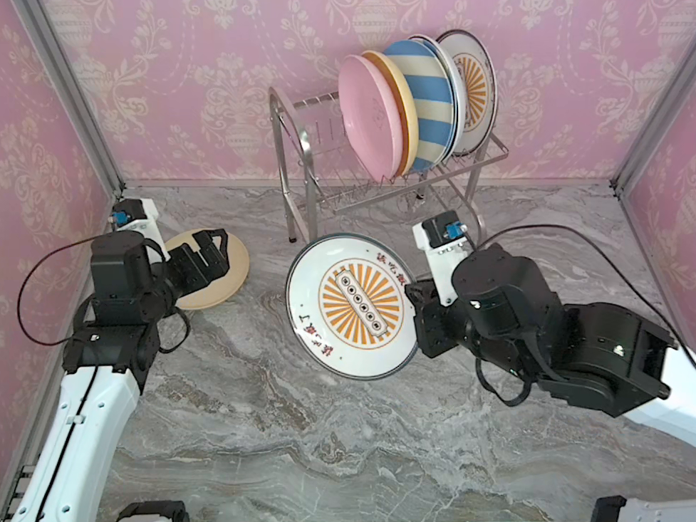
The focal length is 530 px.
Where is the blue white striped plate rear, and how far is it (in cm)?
(430, 86), 79.3 cm
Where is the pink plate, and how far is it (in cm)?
(363, 108), 87.5 cm
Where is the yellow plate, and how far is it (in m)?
(409, 112), 0.733 m
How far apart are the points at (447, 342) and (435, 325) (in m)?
0.028
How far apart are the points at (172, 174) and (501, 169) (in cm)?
78.9
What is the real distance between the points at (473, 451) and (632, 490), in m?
0.244
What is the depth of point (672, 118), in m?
1.086
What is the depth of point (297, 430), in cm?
88.1
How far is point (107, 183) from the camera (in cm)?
124.4
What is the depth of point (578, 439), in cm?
86.6
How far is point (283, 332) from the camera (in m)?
0.997
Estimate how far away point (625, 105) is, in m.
1.109
